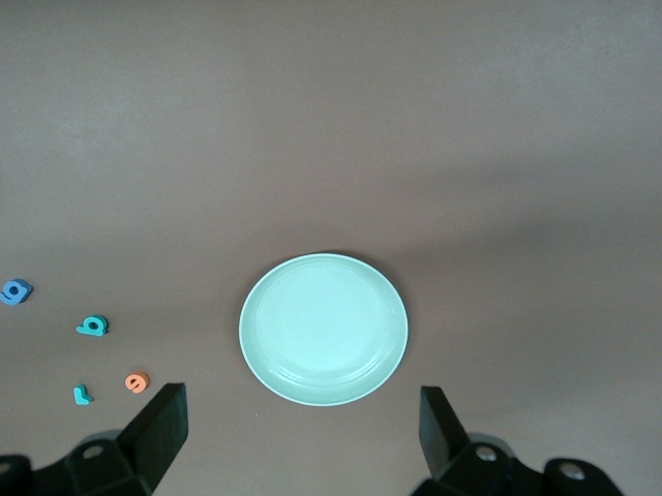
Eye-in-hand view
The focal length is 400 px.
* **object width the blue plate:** 0.198 m
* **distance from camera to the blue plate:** 0.492 m
